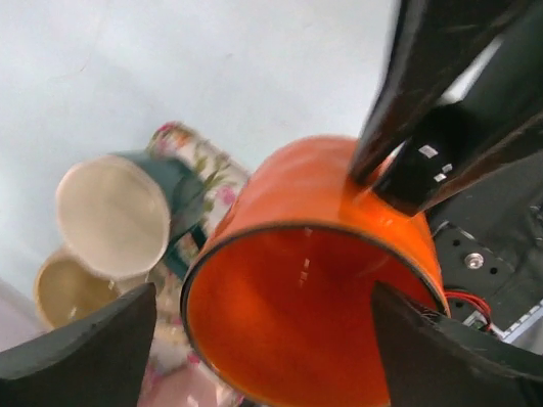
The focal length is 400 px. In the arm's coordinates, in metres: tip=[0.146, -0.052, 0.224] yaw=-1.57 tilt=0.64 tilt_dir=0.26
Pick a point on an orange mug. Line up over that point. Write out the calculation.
Orange mug: pixel (282, 278)
Going straight down, the gripper lands at: (280, 262)
Gap right in the image ≈ 0.001 m
Gap up in the image ≈ -0.008 m
Image right, in the arm's axes = (cos(yaw), sin(yaw)) = (cos(-1.57), sin(-1.57)) = (0.001, -1.000)
Image up, in the arm's axes = (-sin(yaw), cos(yaw)) = (1.000, 0.001)
Move = gap right × image right + gap up × image up = 0.001 × (0.001, -1.000) + (-0.008) × (1.000, 0.001) = (-0.008, -0.001) m
Goal = tip + move = (0.146, -0.052) + (-0.008, -0.001) = (0.138, -0.053) m
Length of the move = √((-0.008)² + (-0.001)²) = 0.008 m
Lined up to begin with (within 0.02 m)? 0.008 < 0.02, so yes
